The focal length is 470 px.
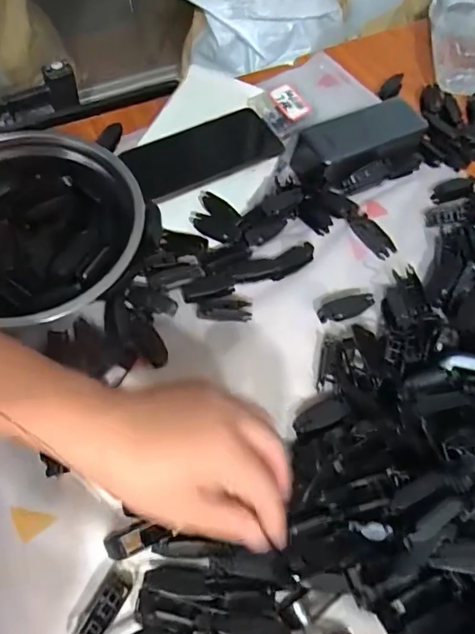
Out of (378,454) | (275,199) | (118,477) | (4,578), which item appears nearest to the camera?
(118,477)

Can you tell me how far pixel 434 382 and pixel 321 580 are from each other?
16.0 centimetres

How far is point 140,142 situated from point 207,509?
1.226 ft

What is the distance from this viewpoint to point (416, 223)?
0.49 metres

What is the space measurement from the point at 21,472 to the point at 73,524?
5.5 cm

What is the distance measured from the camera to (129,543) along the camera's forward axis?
1.104 ft

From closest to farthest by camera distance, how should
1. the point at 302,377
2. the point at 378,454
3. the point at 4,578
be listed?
the point at 4,578 < the point at 378,454 < the point at 302,377

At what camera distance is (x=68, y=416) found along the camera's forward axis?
0.836 ft

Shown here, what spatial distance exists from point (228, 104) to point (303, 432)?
1.171 feet

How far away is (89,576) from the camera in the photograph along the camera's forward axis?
330 mm

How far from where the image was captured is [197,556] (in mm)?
337

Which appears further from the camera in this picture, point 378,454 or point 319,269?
point 319,269

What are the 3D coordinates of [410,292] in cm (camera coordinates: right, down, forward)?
(15.4, -2.4, 44.8)

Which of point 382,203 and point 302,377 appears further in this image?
point 382,203

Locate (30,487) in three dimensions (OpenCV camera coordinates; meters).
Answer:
(-0.153, 0.124, 0.343)

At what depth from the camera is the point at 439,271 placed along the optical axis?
45.3 cm

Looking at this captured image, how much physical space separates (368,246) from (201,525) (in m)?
0.31

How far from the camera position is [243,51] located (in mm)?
1003

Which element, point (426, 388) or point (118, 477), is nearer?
point (118, 477)

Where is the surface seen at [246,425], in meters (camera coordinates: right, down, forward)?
(0.004, 0.058, 0.265)

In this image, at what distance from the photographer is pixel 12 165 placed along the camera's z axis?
418mm

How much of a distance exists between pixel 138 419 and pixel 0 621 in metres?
0.18

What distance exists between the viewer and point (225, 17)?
952 mm
